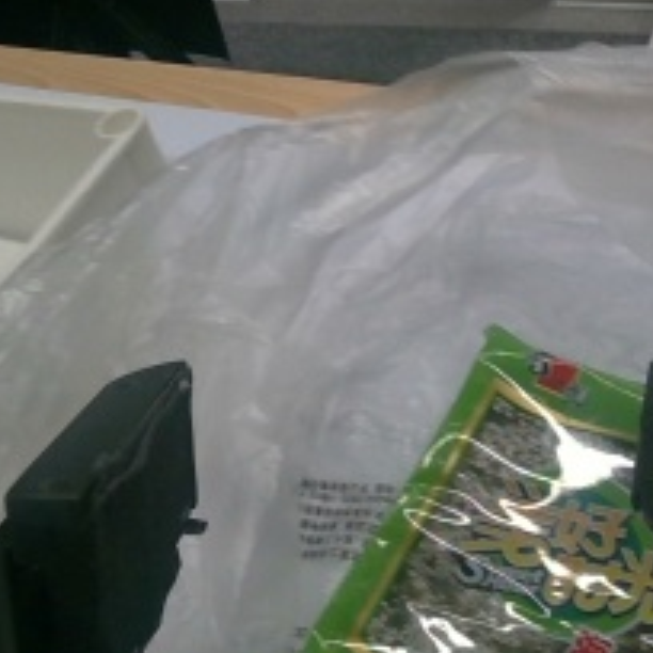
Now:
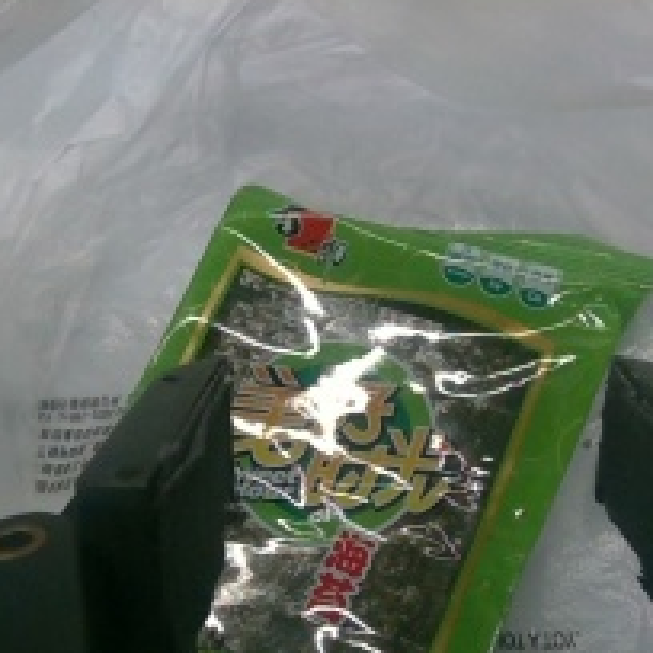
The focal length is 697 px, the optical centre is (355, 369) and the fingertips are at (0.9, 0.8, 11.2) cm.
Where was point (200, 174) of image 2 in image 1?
[438, 305]
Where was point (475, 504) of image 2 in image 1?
out of view
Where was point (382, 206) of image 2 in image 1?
[597, 354]
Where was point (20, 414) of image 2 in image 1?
[291, 490]
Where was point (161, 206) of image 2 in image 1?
[405, 328]
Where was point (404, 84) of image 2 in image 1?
[622, 255]
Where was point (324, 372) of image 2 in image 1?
[565, 493]
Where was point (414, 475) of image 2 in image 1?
[646, 591]
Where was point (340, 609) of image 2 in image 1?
out of view
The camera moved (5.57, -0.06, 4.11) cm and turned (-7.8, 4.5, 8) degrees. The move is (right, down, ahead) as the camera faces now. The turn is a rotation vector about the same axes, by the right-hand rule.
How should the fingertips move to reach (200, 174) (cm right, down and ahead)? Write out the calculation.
Same point in image 1: (438, 305)
Lens distortion: small
Without the rotation = (438, 305) rotated by (7.8, -4.5, -8) degrees = (368, 201)
Disparity in x = 368 − 200 = 168 px
Pixels from centre = 368 − 355 = 13 px
Depth = (focal length × move right − pixels from centre × move ahead) / disparity = (697 × 5.57 − 13 × 4.11) / 168 = (3882.29 − 53.43) / 168 = 3828.86 / 168 = 22.8 cm
Right of the camera = (x − centre x) × depth / focal length = (200 − 355) × 22.8 / 697 = -5.1 cm
Down from the camera = (y − centre y) × depth / focal length = (174 − 369) × 22.8 / 697 = -6.4 cm
From the fingertips = (right, down, depth) − fingertips = (-5.1, -6.4, 22.8) − (0.9, 0.8, 11.2) = (-6.0, -7.2, 11.6) cm
Between the fingers? no
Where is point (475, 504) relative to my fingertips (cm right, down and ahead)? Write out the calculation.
Same point in image 1: out of view, so can't triangulate
Depth ≈ 15.2 cm
Right of the camera = (x − centre x) × depth / focal length = (475 − 355) × 15.2 / 697 = 2.6 cm
Down from the camera = (y − centre y) × depth / focal length = (504 − 369) × 15.2 / 697 = 2.9 cm
From the fingertips = (right, down, depth) − fingertips = (2.6, 2.9, 15.2) − (0.9, 0.8, 11.2) = (1.7, 2.1, 4.0) cm
Between the fingers? no
